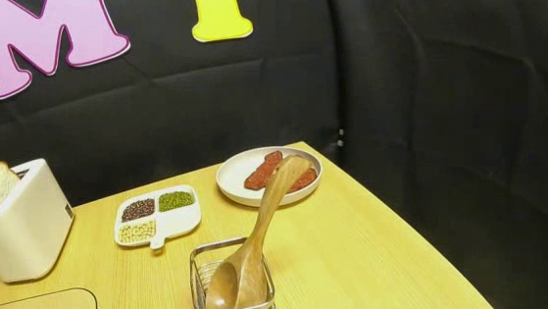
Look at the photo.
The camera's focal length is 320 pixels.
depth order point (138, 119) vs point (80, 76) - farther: point (138, 119)
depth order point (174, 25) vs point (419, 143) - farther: point (419, 143)
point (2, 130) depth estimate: 52 cm
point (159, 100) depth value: 71 cm
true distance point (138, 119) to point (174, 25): 28 cm
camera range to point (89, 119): 64 cm
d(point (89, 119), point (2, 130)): 22 cm
